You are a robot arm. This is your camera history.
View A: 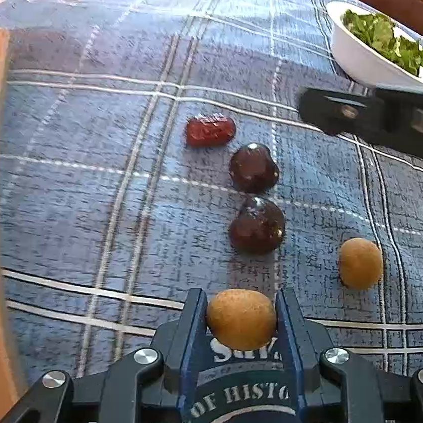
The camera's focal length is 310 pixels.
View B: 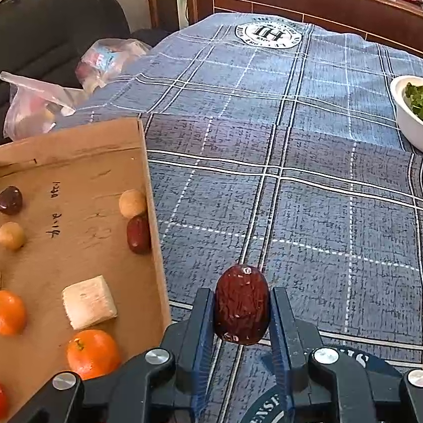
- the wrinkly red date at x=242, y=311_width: 2.1 cm.
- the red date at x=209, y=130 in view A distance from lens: 17.7 cm.
